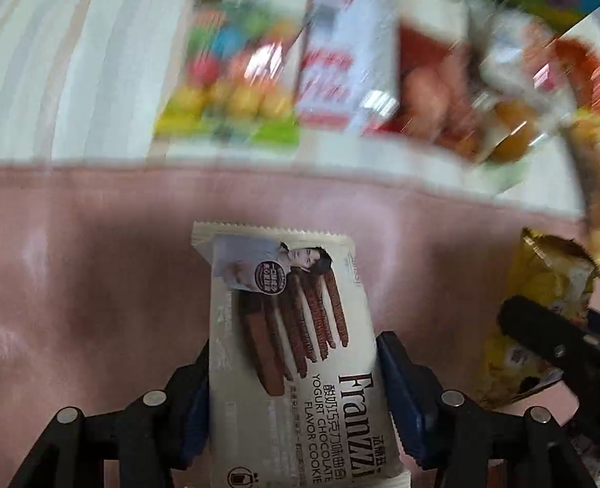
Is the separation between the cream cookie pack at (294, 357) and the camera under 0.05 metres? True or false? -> false
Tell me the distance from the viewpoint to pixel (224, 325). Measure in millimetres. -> Looks like 97 millimetres.
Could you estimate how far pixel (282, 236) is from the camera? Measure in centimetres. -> I'd estimate 11.9 centimetres.
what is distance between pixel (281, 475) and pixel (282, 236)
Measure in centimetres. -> I get 8.4 centimetres.
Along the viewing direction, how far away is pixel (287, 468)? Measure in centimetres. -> About 7.7 centimetres from the camera.
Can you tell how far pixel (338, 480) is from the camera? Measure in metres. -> Roughly 0.077 metres.
